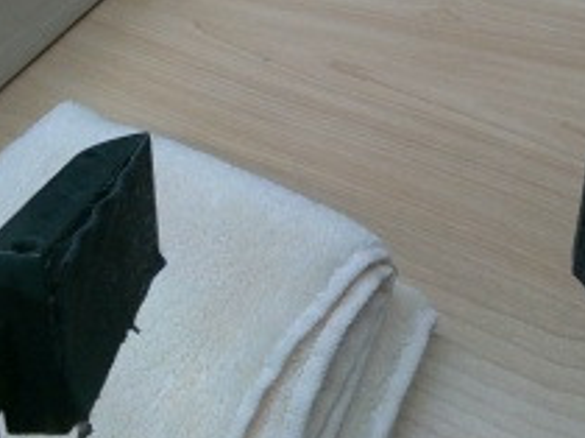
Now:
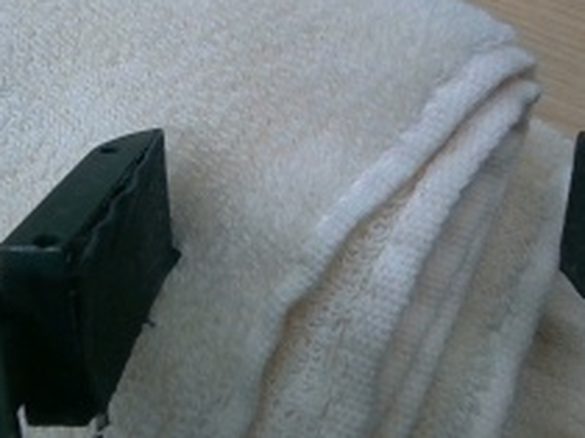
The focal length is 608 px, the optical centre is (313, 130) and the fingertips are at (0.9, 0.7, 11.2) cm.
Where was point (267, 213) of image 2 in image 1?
[249, 339]
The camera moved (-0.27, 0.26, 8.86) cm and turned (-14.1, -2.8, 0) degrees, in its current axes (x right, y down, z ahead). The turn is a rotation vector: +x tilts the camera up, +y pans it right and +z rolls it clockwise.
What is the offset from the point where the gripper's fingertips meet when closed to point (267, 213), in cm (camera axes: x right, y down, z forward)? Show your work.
Same point in image 1: (249, 339)
Lens distortion: small
With the camera's turn undone = (249, 339) rotated by (14.1, 2.8, 0) degrees = (282, 181)
Disparity in y = 181 - 213 = -32 px
Pixels from centre = 181 - 130 = 51 px
Depth = (focal length * move down - pixels from centre * move ahead) / disparity = (608 * 0.26 - 51 * 8.86) / (-32) = (158.08 - 451.86) / (-32) = -293.78 / (-32) = 9.2 cm
Right of the camera = (x - centre x) * depth / focal length = (267 - 313) * 9.2 / 608 = -0.7 cm
Down from the camera = (y - centre y) * depth / focal length = (213 - 130) * 9.2 / 608 = 1.3 cm
Offset = (right, down, depth) - fingertips = (-0.7, 1.3, 9.2) - (0.9, 0.7, 11.2) = (-1.6, 0.6, -2.0) cm
Would the fingertips close on that exact spot? yes
